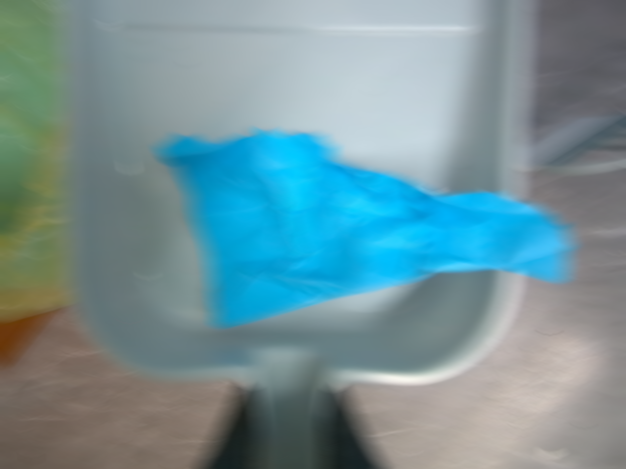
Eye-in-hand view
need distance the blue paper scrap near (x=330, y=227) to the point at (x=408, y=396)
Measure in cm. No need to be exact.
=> 30 cm
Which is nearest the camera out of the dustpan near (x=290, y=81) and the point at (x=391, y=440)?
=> the dustpan near (x=290, y=81)
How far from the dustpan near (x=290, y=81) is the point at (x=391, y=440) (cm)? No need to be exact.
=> 35 cm
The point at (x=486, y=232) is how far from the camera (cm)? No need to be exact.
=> 8 cm
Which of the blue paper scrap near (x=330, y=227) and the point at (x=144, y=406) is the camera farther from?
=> the point at (x=144, y=406)
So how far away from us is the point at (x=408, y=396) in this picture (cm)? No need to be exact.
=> 31 cm
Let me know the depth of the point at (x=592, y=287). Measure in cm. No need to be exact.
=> 29 cm
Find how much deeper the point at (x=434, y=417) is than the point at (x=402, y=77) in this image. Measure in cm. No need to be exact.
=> 21 cm
